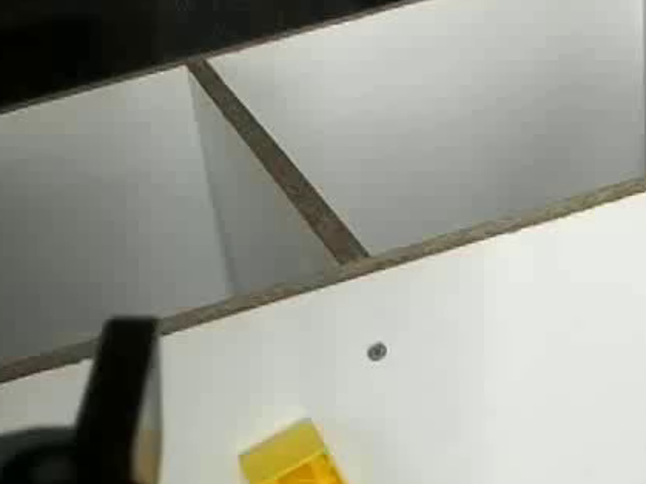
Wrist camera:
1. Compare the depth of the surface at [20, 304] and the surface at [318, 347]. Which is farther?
the surface at [20, 304]
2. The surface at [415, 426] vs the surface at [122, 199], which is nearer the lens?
the surface at [415, 426]
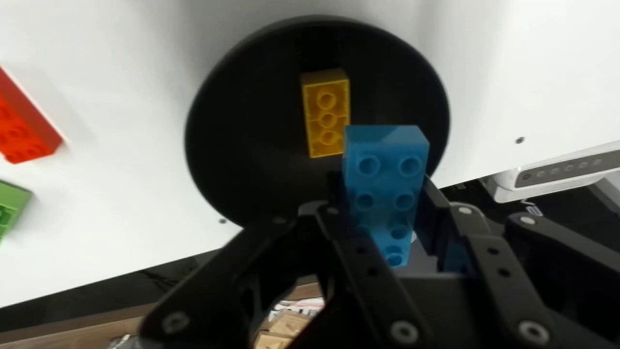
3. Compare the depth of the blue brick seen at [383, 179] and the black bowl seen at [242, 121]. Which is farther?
the black bowl
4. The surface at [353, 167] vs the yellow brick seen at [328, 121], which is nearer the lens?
the surface at [353, 167]
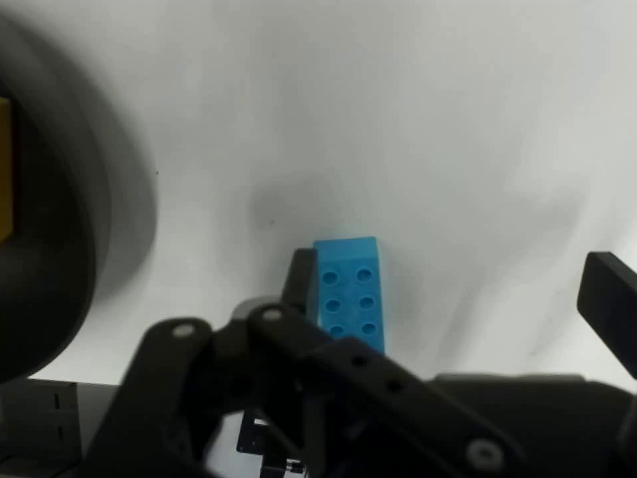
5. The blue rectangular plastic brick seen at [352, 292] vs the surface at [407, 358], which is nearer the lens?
the blue rectangular plastic brick seen at [352, 292]
